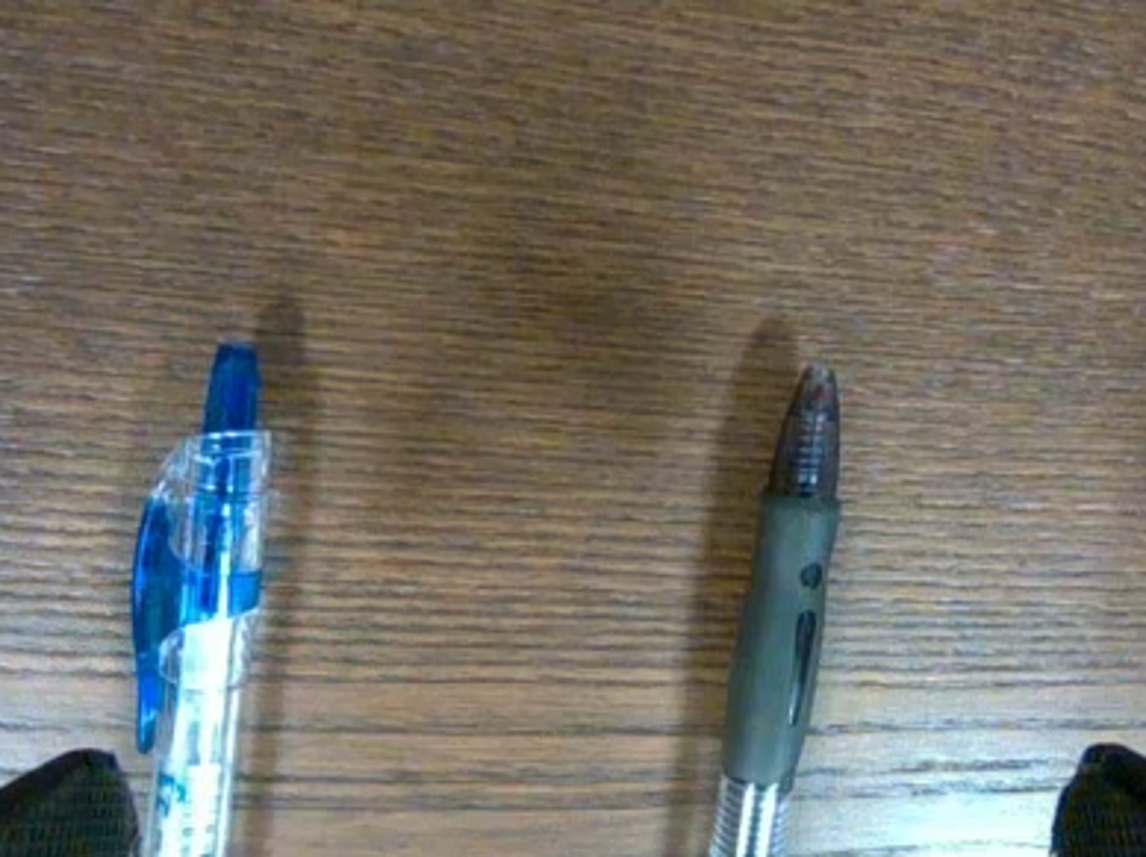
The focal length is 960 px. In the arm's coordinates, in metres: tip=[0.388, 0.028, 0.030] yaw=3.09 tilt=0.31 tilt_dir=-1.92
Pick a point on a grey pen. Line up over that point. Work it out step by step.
Grey pen: at (782, 616)
Spot straight below the gripper: (578, 655)
Error right in the picture ≈ 0.027 m
Error up in the picture ≈ 0.008 m
Picture right, in the arm's axes = (cos(yaw), sin(yaw)) = (cos(3.09), sin(3.09)) = (-0.999, 0.052)
Picture up, in the arm's axes = (-sin(yaw), cos(yaw)) = (-0.052, -0.999)
Move = error right * picture right + error up * picture up = 0.027 * (-0.999, 0.052) + 0.008 * (-0.052, -0.999) = (-0.027, -0.007) m
Target = tip + move = (0.388, 0.028) + (-0.027, -0.007) = (0.361, 0.021) m
Length of the move = sqrt((-0.027)^2 + (-0.007)^2) = 0.028 m
Lined up to begin with (within 0.02 m)? 0.028 >= 0.02, so no
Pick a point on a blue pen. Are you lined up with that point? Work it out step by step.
Blue pen: at (207, 508)
Spot straight below the gripper: (578, 655)
Error right in the picture ≈ -0.046 m
Error up in the picture ≈ 0.024 m
Picture right, in the arm's axes = (cos(yaw), sin(yaw)) = (cos(3.09), sin(3.09)) = (-0.999, 0.052)
Picture up, in the arm's axes = (-sin(yaw), cos(yaw)) = (-0.052, -0.999)
Move = error right * picture right + error up * picture up = -0.046 * (-0.999, 0.052) + 0.024 * (-0.052, -0.999) = (0.045, -0.026) m
Target = tip + move = (0.388, 0.028) + (0.045, -0.026) = (0.433, 0.002) m
Length of the move = sqrt(0.045^2 + (-0.026)^2) = 0.052 m
Lined up (within 0.02 m)? 0.052 >= 0.02, so no
